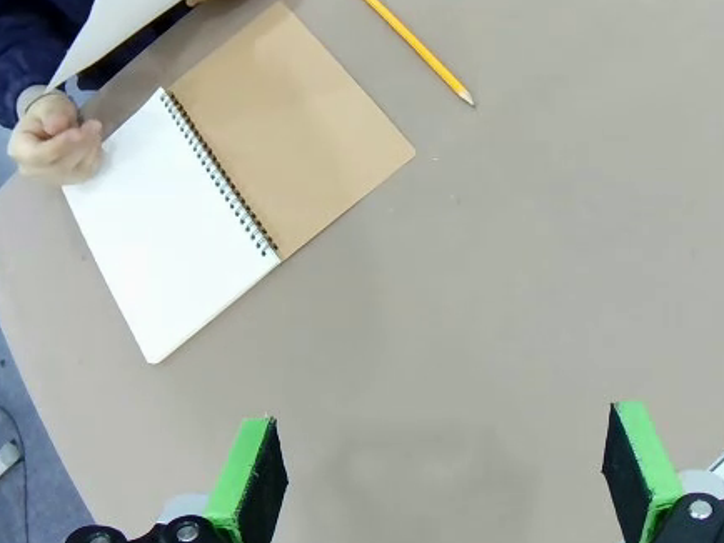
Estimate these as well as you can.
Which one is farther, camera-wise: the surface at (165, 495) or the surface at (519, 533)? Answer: surface at (165, 495)
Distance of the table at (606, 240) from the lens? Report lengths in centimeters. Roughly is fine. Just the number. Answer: 42
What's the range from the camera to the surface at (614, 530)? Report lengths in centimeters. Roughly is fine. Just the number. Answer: 38
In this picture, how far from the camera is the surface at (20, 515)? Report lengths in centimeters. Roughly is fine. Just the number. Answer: 150
